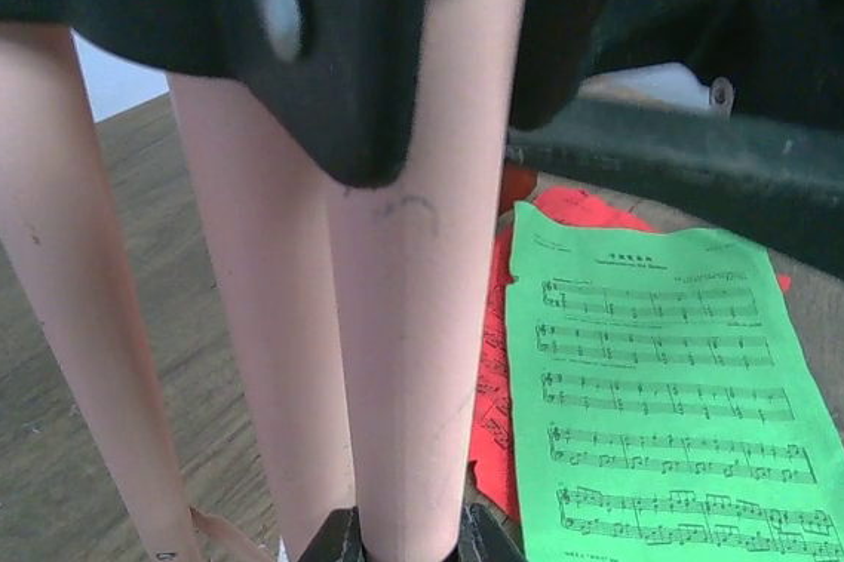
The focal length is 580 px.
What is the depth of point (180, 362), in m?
0.386
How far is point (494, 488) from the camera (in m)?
0.339
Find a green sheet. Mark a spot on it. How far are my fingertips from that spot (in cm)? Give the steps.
Where the fingertips would meet: pixel (410, 541), depth ~ 9.5 cm
Green sheet: pixel (686, 479), depth ~ 34.8 cm
Forward = object depth - fingertip depth = 34.8 - 9.5 = 25.3 cm
Right of the fingertips ~ 16.8 cm
Down from the fingertips ~ 5.6 cm
Total distance = sqrt(forward**2 + right**2 + down**2) = sqrt(25.3**2 + 16.8**2 + 5.6**2) = 30.9 cm
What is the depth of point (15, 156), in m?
0.064
